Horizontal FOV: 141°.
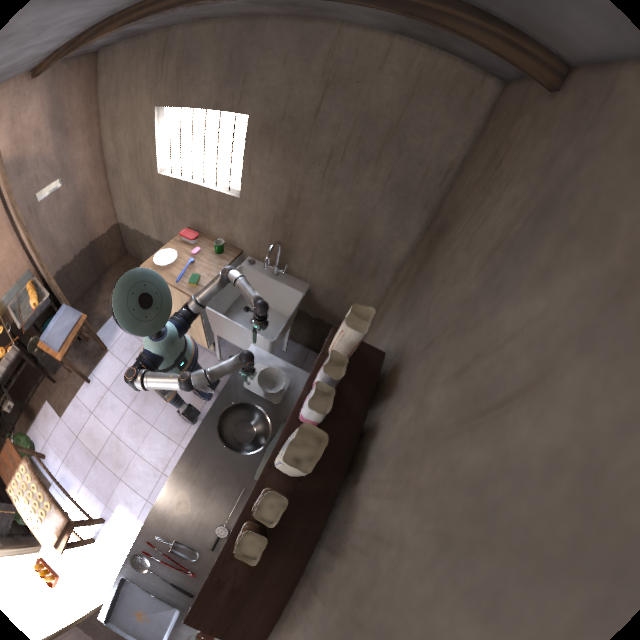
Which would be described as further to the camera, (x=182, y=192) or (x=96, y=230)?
(x=96, y=230)

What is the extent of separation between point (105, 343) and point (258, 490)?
8.183 feet

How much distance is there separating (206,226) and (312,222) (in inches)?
38.42

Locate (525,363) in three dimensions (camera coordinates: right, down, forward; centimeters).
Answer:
(26.7, 5.6, 26.1)

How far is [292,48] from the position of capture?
789 millimetres

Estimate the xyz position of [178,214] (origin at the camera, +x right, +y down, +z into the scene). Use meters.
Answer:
(-1.250, -0.932, 1.935)

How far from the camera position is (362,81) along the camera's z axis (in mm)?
853

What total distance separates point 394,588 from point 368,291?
5.616 feet

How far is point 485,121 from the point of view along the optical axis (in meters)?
0.770

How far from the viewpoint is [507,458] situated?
0.214 meters

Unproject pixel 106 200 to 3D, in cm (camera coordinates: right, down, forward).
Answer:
(-241.3, -135.0, 201.8)

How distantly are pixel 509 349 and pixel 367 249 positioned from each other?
1.350 metres

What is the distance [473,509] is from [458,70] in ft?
4.775

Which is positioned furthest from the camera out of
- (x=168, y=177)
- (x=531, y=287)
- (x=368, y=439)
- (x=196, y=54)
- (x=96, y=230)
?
(x=96, y=230)

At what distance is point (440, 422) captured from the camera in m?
0.402

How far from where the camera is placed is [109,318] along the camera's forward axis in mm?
2198

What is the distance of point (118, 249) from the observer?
2.567 m

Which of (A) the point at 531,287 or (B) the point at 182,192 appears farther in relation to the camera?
(B) the point at 182,192

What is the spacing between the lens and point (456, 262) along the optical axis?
2.198 ft

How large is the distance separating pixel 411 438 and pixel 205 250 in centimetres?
194.5

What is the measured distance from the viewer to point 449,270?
27.73 inches

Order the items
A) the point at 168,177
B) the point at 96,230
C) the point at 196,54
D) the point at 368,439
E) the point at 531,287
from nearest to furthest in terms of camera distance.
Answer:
the point at 531,287, the point at 368,439, the point at 196,54, the point at 168,177, the point at 96,230

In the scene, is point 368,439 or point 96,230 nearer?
point 368,439
